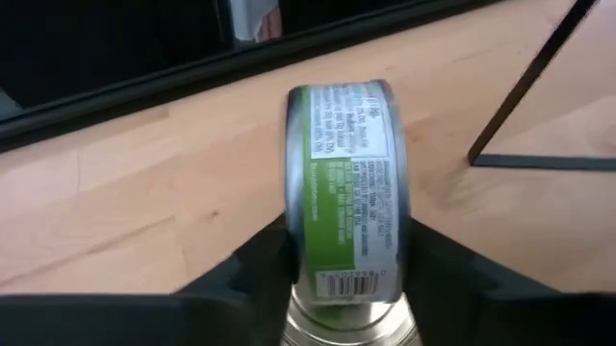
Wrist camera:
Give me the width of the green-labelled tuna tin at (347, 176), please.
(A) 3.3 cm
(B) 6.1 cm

A

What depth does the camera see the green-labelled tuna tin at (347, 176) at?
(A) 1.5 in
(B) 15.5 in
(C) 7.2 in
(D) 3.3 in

D

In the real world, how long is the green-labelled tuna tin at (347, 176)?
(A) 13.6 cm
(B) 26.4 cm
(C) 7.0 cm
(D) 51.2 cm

C

